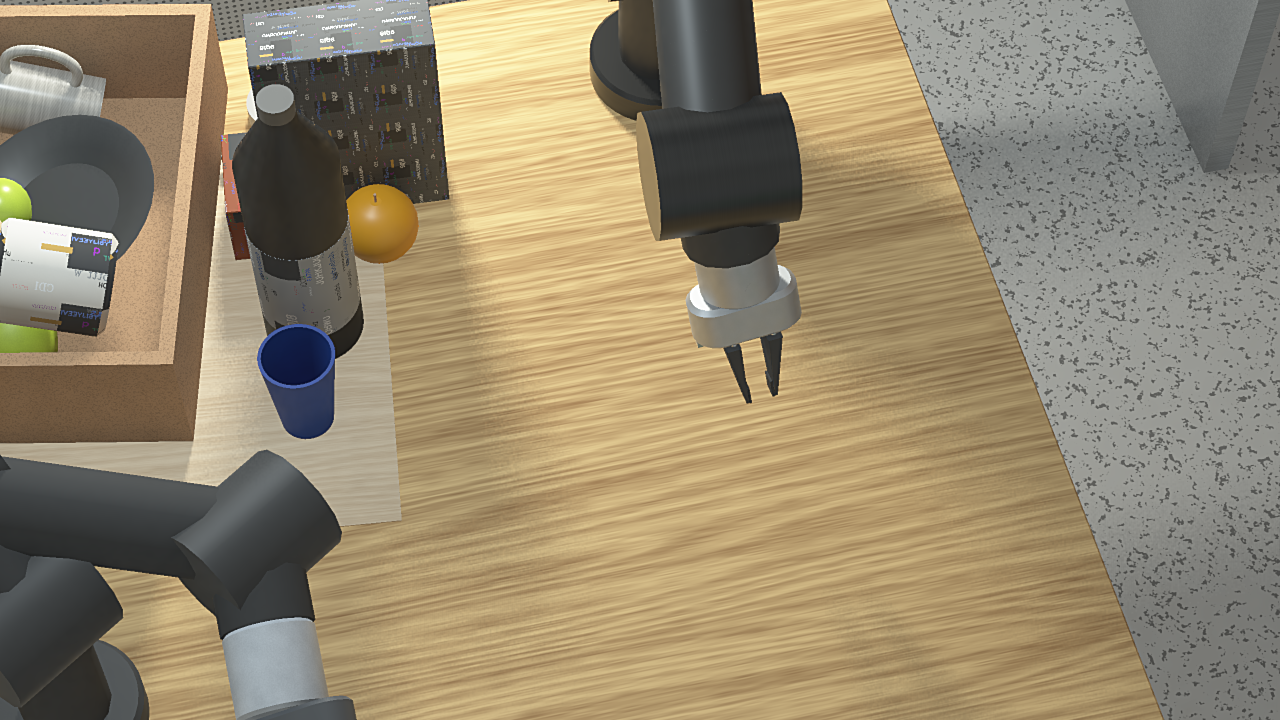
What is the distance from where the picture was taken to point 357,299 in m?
2.152

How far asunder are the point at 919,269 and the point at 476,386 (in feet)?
1.381

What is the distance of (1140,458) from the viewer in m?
2.913

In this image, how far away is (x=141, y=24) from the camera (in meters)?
2.253

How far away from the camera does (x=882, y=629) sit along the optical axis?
79.92 inches

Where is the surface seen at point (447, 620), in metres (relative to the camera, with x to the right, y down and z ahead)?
(-0.160, 0.216, 2.032)

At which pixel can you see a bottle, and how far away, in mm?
(298, 222), 2003 mm

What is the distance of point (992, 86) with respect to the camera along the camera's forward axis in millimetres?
3236

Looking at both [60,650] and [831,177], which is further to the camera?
[831,177]

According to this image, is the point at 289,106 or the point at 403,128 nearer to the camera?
the point at 289,106

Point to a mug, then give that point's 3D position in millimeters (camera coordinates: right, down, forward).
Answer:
(44, 89), at (-546, -248, 2243)

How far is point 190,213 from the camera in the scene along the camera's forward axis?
2.124m

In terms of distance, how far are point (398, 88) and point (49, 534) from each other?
0.551 metres

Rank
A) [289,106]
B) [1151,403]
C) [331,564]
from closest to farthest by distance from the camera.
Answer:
[289,106] < [331,564] < [1151,403]

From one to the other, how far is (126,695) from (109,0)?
990 millimetres

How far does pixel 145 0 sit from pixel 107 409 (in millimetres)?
748

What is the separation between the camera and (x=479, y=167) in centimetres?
230.1

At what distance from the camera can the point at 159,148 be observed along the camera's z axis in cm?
230.5

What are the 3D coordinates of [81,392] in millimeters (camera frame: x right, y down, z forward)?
(-470, 27, 2059)
